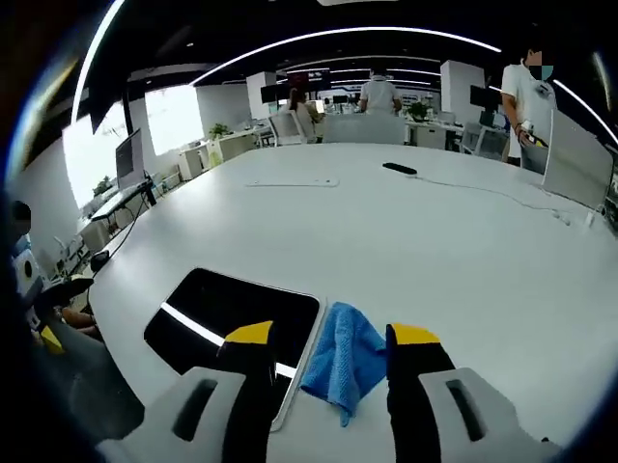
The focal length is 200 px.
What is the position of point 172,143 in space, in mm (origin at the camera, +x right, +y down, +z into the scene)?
(-3520, -2173, 3581)

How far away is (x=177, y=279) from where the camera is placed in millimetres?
281

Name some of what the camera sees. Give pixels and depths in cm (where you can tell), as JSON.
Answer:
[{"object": "white table", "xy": [435, 241], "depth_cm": 29.3}, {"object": "cleaning cloth", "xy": [345, 359], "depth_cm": 15.1}, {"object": "mirror", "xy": [227, 313]}]

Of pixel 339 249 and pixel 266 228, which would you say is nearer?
pixel 339 249

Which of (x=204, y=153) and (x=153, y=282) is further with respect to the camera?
(x=204, y=153)

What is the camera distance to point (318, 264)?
284 millimetres

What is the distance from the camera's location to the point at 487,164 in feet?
2.177

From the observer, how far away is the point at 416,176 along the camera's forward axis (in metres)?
0.534

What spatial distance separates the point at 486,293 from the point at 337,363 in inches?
8.34

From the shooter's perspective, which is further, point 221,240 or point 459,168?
point 459,168

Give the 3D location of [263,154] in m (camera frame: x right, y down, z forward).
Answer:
(-0.305, -0.430, 1.021)

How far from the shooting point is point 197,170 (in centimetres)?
399.1

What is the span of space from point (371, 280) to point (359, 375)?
0.416 feet

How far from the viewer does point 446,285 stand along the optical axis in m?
0.222

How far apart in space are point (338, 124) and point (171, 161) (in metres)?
4.610

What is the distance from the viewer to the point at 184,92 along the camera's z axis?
3.434 metres

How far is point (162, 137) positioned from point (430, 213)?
5350 millimetres

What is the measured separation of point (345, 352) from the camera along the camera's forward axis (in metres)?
0.157
